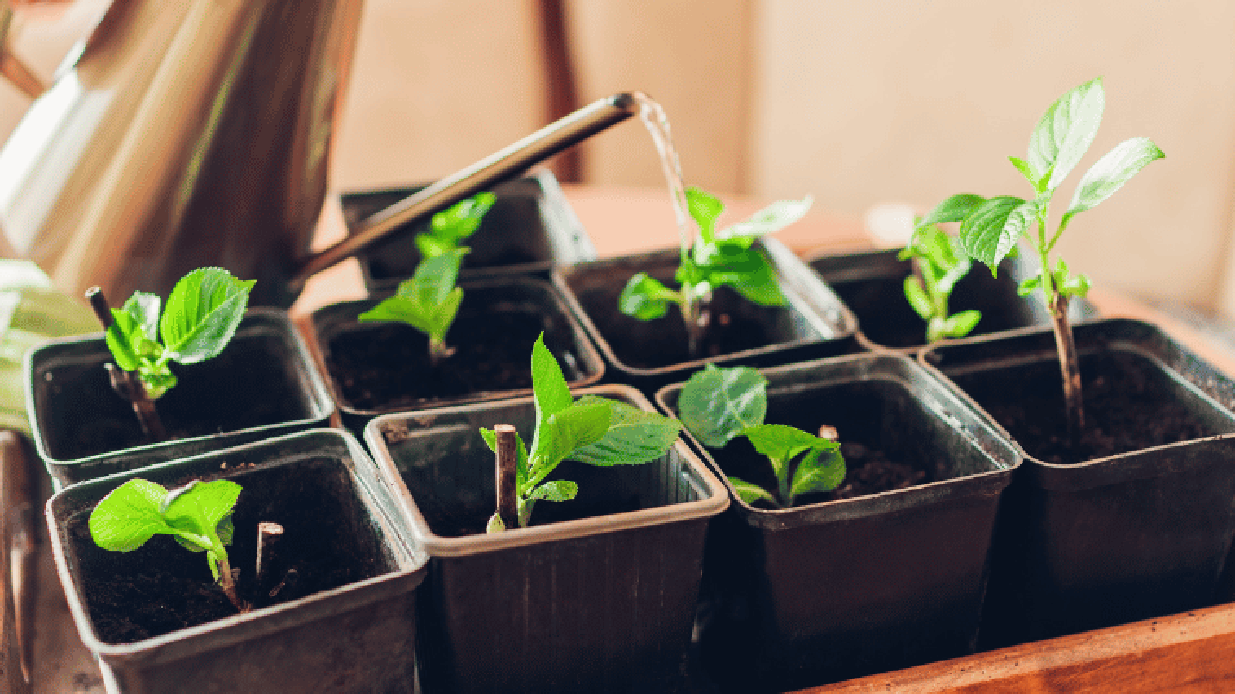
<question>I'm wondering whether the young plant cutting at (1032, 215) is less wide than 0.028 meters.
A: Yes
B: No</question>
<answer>B</answer>
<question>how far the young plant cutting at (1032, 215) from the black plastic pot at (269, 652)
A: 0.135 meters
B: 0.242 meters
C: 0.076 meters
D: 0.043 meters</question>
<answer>B</answer>
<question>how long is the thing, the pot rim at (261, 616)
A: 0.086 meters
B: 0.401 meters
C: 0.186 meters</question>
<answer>A</answer>
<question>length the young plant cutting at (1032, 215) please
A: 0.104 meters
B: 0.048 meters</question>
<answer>A</answer>
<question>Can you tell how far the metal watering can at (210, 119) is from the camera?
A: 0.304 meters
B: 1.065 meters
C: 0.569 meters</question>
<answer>C</answer>
